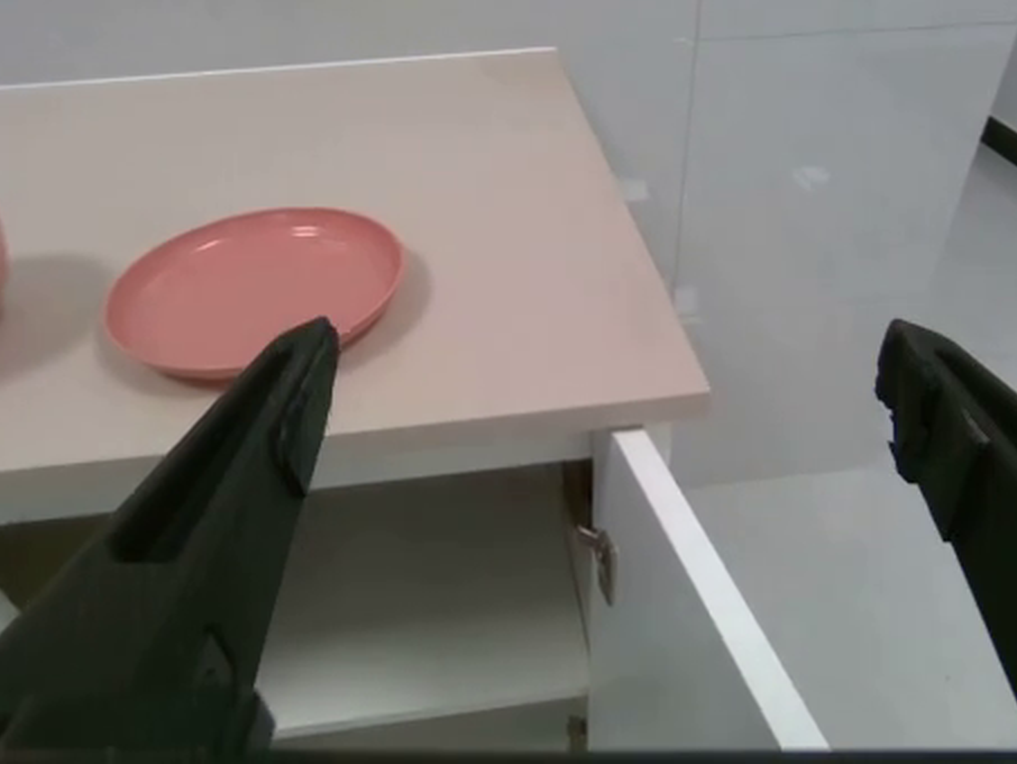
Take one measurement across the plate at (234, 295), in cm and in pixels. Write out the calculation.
Real size ≈ 17.0 cm
Endpoints: (108, 334), (400, 246)
Size in pixels = √((400 - 108)² + (334 - 246)²) = 305 px
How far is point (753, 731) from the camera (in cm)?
28.3
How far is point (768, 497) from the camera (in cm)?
119.5
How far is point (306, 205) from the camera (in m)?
0.55
